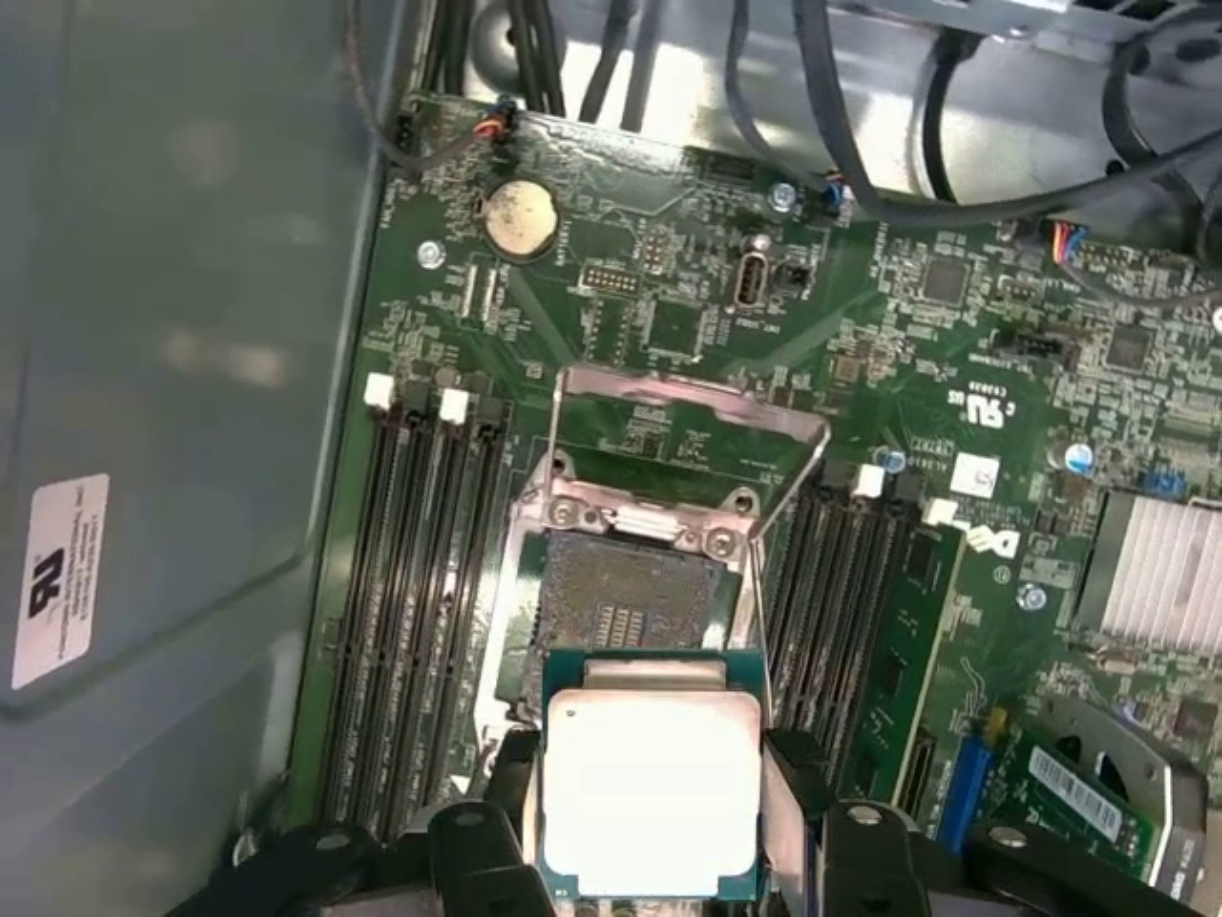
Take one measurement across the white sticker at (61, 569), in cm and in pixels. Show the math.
True size: about 3.1 cm
Opposite edges: (49, 673), (72, 479)
Apparent size = sqrt((72 - 49)^2 + (673 - 479)^2) = 195 px
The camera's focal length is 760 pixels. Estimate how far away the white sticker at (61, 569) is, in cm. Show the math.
Depth = focal length * true size / apparent size = 760 * 3.1 / 195 = 12.1 cm
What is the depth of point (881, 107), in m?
0.226
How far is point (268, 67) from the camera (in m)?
0.140
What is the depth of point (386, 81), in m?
0.202
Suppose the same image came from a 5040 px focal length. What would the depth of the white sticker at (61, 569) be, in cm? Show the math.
Depth = focal length * true size / apparent size = 5040 * 3.1 / 195 = 80.1 cm
